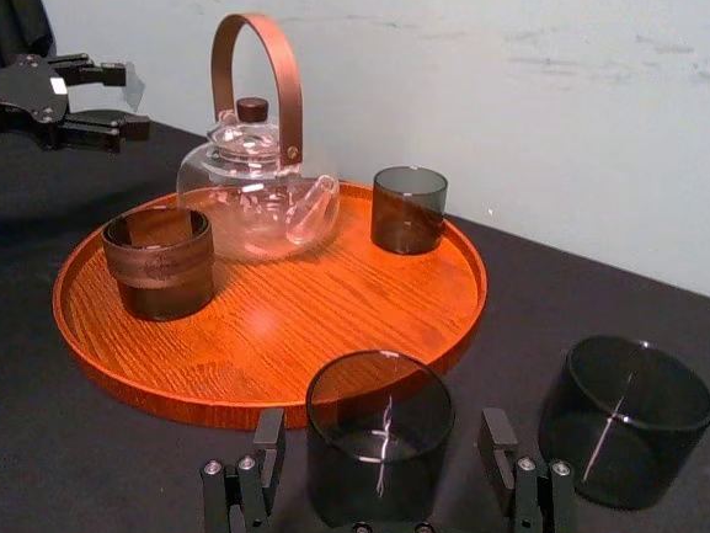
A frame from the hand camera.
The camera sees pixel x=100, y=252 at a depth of 42.0 centimetres.
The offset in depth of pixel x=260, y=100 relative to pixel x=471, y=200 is -10.7 centimetres.
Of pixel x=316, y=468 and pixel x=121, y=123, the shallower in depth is pixel x=316, y=468.
